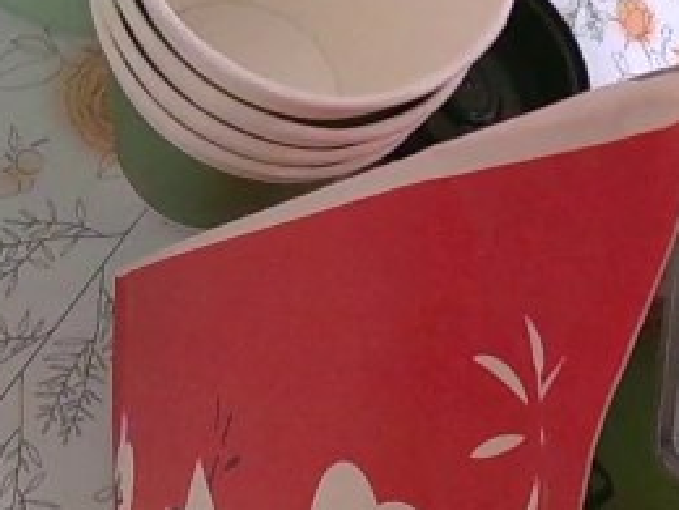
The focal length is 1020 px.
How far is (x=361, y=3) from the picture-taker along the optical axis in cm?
29.1

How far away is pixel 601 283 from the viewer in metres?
0.086

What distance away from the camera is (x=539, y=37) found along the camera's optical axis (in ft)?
1.265

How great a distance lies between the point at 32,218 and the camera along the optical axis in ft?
1.130

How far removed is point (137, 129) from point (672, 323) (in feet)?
0.597

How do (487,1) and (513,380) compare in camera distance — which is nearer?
(513,380)

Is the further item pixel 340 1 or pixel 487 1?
pixel 340 1

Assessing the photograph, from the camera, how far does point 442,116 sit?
1.236ft

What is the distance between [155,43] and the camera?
220 millimetres

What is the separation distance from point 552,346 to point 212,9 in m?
0.248

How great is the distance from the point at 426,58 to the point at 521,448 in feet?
0.564

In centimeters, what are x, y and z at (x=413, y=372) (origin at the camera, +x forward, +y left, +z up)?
(11.7, -0.9, -1.3)

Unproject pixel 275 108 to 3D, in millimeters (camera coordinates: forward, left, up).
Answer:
(218, 13, 30)

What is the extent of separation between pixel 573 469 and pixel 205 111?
6.29 inches

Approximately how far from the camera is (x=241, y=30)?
31.9cm

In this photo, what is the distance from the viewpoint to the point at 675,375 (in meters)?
0.145
